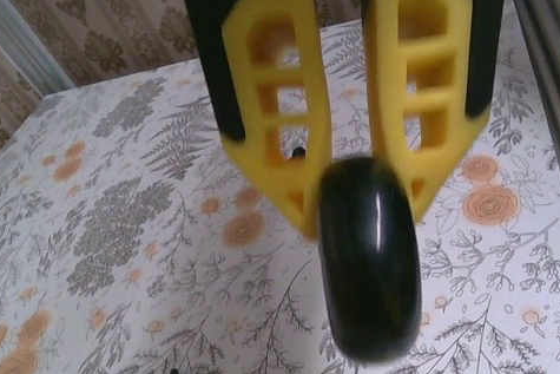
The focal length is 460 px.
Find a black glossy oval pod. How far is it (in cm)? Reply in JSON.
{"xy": [367, 233], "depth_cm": 9.4}
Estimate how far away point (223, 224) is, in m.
0.41
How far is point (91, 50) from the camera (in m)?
0.73
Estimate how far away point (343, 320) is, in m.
0.10
